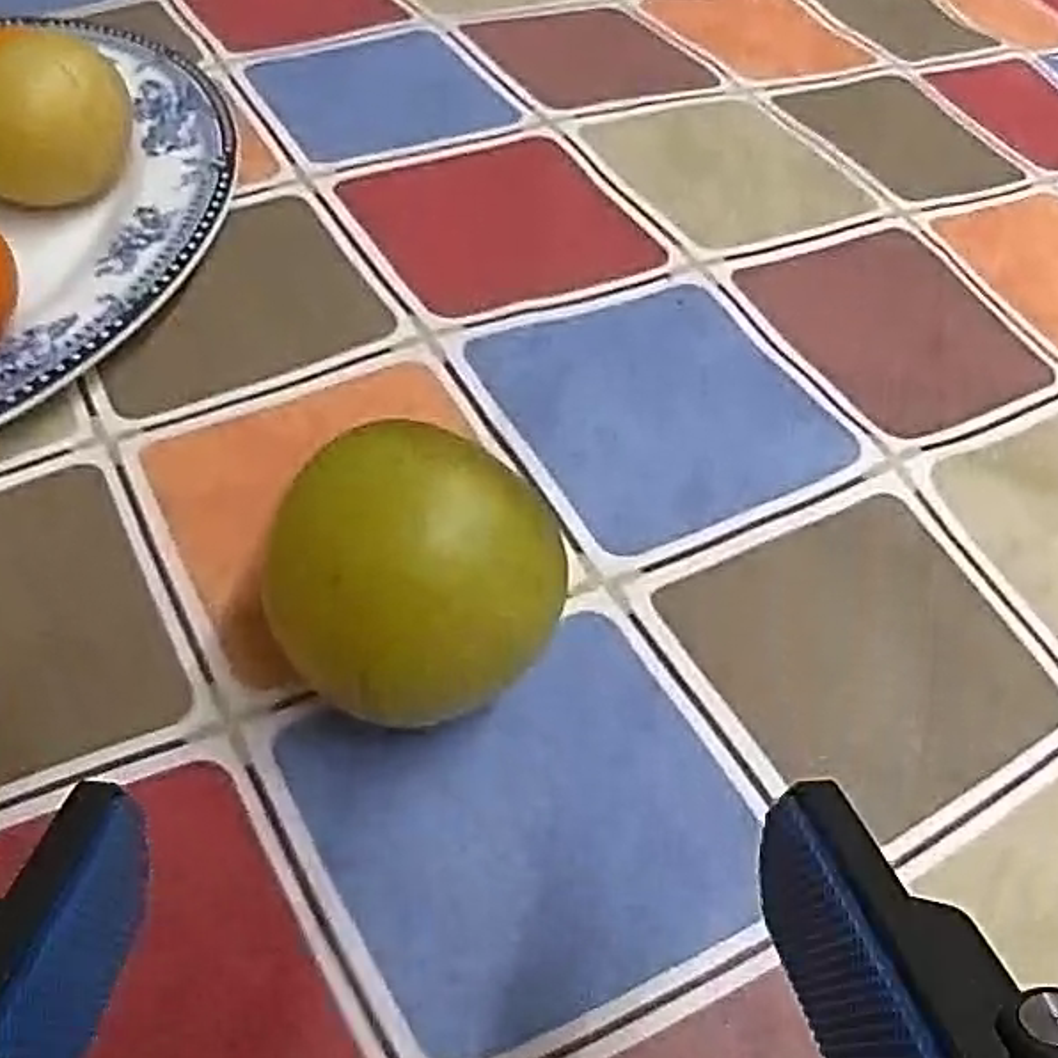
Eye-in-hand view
If the lens is focused on the green-yellow round fruit at (36,112), should I tell the photographer to turn the focus nearer or farther to sharpen the large green fruit at (412,574)?
Answer:
nearer
Shifting my gaze from the green-yellow round fruit at (36,112) to the large green fruit at (412,574) in this shot, do my eyes move right or left?
Answer:
right
To pan the camera from the large green fruit at (412,574) toward the green-yellow round fruit at (36,112), which way should it turn, left or right?
Answer:
left
